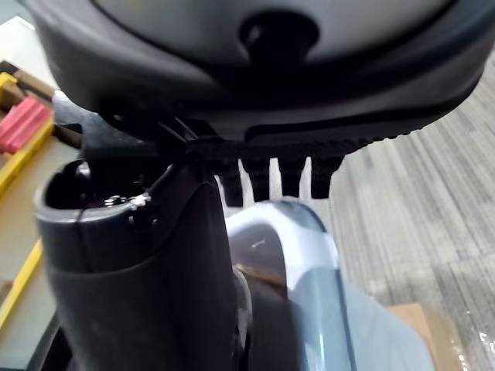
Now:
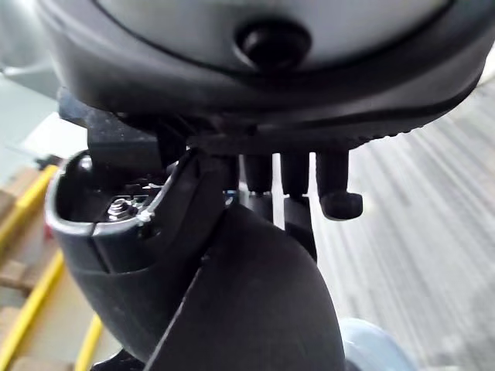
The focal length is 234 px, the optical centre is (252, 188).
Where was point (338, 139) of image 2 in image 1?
on the gripper
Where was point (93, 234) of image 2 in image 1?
moved
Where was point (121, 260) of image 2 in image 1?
on the gripper
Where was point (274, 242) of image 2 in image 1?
moved
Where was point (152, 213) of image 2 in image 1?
moved
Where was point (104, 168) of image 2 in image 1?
on the gripper
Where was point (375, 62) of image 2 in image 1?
on the gripper
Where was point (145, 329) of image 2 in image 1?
on the gripper
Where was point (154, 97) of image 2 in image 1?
on the gripper
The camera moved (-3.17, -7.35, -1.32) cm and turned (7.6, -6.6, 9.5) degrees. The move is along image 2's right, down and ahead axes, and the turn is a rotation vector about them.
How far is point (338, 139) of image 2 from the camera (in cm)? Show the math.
In image 1: it moves with the camera, so can't triangulate
Depth ≈ 6.8 cm
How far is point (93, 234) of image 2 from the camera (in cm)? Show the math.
In image 1: it moved, so can't triangulate
Depth ≈ 5.1 cm
